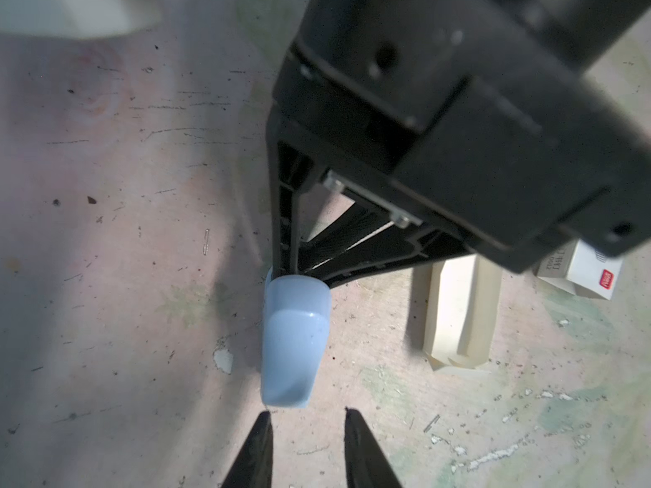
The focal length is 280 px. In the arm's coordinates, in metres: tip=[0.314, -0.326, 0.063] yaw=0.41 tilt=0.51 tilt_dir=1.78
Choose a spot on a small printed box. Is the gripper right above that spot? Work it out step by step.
Small printed box: at (578, 267)
Where the gripper would land: (293, 367)
Gap right in the picture: about 0.150 m
Gap up in the picture: about 0.048 m
Picture right, in the arm's axes = (cos(yaw), sin(yaw)) = (cos(0.41), sin(0.41)) = (0.917, 0.399)
Picture up, in the arm's axes = (-sin(yaw), cos(yaw)) = (-0.399, 0.917)
Move = gap right * picture right + gap up * picture up = 0.150 * (0.917, 0.399) + 0.048 * (-0.399, 0.917) = (0.118, 0.104) m
Goal = tip + move = (0.314, -0.326) + (0.118, 0.104) = (0.432, -0.222) m
Distance to move = sqrt(0.118^2 + 0.104^2) = 0.157 m
Lined up (within 0.02 m)? 0.157 >= 0.02, so no
